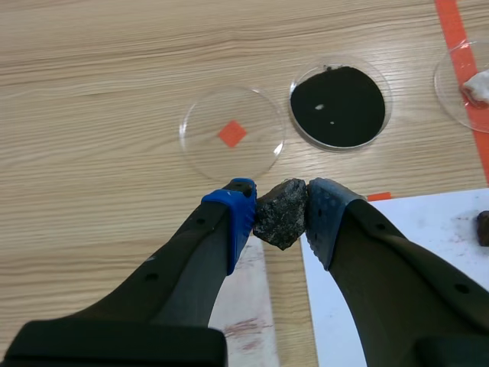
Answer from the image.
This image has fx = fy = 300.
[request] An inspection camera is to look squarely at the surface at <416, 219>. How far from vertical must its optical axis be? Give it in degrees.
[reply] 0
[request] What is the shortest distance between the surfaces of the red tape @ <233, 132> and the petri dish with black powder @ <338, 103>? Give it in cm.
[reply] 4.1
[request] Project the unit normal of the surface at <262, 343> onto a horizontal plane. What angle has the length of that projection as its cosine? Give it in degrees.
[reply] 87
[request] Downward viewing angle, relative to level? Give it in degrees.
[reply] 76
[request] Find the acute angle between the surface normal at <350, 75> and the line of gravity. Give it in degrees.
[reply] 2
